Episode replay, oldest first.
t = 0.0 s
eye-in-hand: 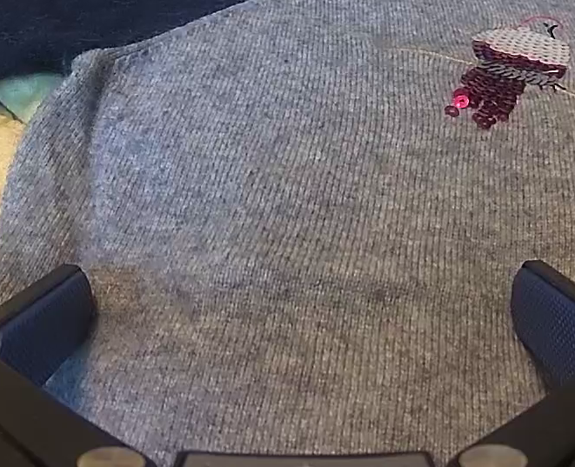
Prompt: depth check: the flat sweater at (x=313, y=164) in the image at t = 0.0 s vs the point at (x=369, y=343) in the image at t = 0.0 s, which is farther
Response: the flat sweater at (x=313, y=164) in the image at t = 0.0 s

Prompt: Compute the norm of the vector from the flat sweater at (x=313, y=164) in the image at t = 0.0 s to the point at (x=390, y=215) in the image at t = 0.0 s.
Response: 2.6 cm

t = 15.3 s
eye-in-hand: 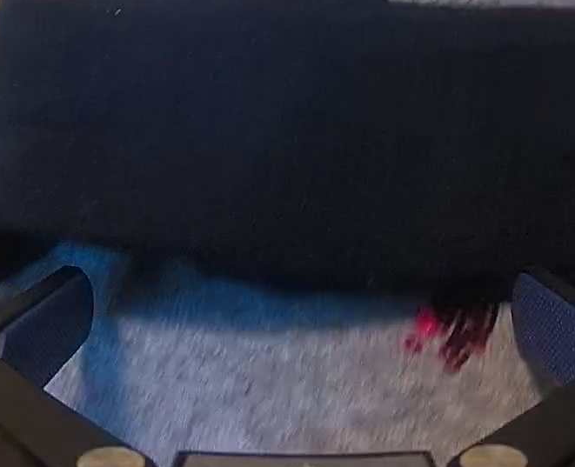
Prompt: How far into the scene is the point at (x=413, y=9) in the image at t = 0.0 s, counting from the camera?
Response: 23.3 cm

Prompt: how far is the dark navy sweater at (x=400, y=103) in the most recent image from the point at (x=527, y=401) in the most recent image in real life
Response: 8.9 cm

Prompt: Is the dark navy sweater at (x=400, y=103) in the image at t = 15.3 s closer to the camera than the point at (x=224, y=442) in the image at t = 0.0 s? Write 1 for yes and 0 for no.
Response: 0

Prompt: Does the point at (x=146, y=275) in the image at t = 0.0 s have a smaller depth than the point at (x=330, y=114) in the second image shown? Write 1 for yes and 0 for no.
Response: 1

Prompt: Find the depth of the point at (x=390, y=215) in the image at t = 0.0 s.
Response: 16.1 cm

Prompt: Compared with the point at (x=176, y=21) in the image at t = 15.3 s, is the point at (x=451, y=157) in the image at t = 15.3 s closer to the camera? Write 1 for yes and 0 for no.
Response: 1

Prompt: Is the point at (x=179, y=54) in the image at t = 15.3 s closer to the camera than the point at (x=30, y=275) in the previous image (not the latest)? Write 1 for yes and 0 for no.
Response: 0

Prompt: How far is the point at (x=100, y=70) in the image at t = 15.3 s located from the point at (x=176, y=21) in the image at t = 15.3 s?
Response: 3.2 cm

